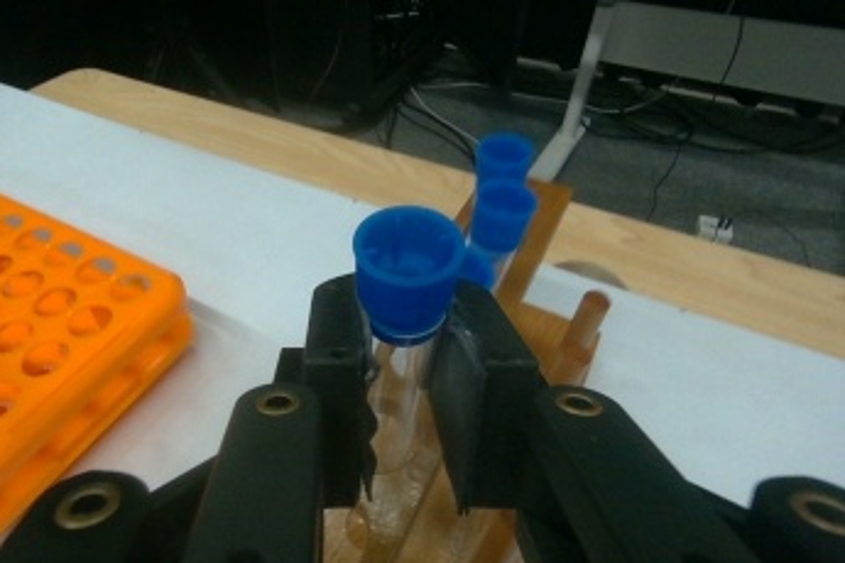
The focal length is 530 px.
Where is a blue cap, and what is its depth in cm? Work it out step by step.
Pixel: (407, 241)
Opposite edges: (409, 206), (409, 343)
Apparent size = 343 - 206 = 137 px
Real size ≈ 1.9 cm
Distance from the camera = focal length · real size / apparent size = 530 · 1.9 / 137 = 7.4 cm
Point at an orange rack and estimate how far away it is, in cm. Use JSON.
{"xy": [18, 324], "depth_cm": 22.0}
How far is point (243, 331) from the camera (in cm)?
27.8
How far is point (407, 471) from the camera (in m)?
0.119
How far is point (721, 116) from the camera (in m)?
1.682
